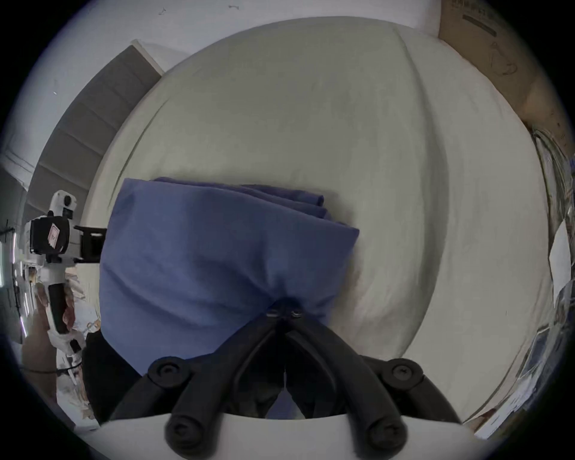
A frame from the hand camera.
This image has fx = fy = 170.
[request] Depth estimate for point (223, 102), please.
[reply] 171 mm
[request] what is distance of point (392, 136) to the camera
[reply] 109 mm
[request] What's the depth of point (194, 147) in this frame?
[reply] 158 mm
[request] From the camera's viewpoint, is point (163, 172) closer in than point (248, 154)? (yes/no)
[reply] no
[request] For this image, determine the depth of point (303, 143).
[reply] 123 mm
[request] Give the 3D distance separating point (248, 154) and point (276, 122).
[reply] 42 mm
